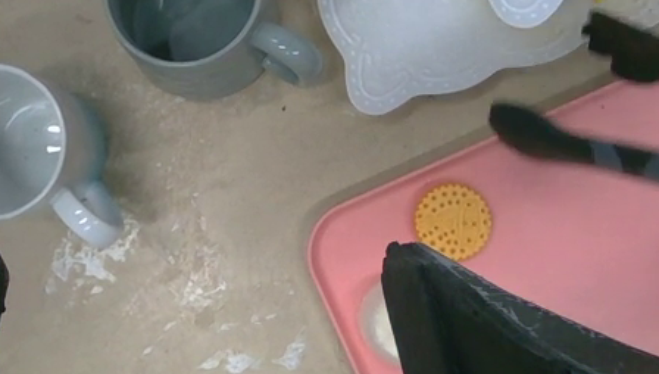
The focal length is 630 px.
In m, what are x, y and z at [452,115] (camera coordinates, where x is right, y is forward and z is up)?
(0.077, 0.422, 0.047)

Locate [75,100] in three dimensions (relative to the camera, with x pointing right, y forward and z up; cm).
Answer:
(-15.8, 37.3, 5.3)

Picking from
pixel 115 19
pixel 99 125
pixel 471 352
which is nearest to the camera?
pixel 471 352

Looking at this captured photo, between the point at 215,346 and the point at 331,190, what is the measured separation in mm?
127

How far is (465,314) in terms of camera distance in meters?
0.111

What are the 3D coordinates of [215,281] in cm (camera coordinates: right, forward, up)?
(-7.6, 41.5, -6.2)

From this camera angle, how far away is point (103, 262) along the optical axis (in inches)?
16.19

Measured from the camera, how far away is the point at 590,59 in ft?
1.397

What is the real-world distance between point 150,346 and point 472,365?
0.344 m

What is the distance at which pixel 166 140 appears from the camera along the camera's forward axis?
413 mm

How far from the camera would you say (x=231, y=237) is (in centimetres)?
41.5

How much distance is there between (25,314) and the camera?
409 millimetres

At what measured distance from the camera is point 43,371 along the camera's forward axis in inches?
16.11

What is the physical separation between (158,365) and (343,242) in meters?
0.147

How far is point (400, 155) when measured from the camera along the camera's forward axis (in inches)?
16.55

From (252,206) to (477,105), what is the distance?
0.524 feet

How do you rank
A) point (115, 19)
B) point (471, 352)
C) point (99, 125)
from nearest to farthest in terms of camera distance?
point (471, 352) < point (115, 19) < point (99, 125)

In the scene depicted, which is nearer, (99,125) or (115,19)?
(115,19)

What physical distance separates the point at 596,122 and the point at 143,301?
31.3 cm

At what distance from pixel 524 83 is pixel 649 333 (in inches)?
6.76

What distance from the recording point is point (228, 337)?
415 millimetres

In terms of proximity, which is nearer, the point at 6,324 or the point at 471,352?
the point at 471,352
